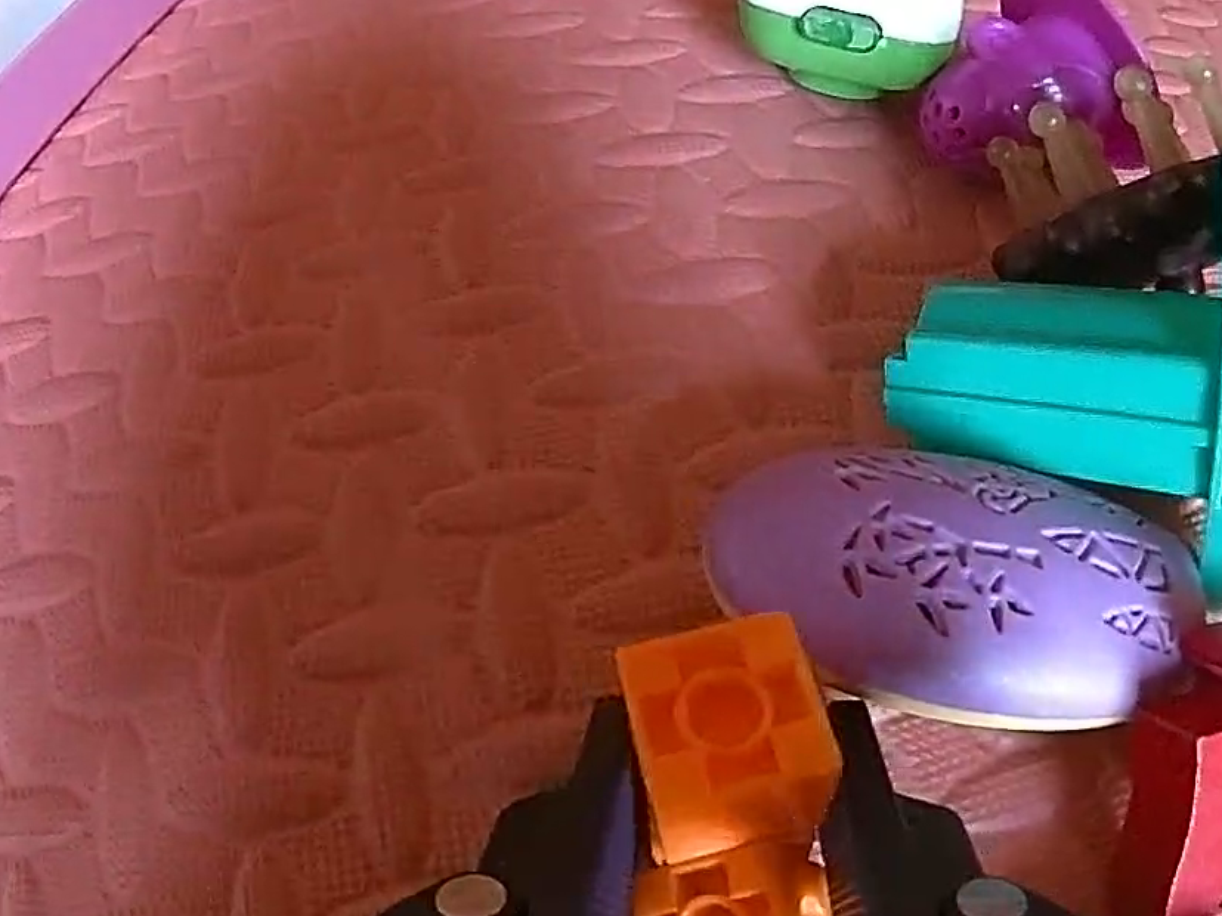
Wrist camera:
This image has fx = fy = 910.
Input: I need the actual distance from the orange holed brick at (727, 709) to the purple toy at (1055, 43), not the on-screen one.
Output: 15.7 cm
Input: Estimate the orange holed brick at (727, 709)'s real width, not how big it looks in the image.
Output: 2.0 cm
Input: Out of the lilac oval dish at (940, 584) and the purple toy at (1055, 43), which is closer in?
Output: the lilac oval dish
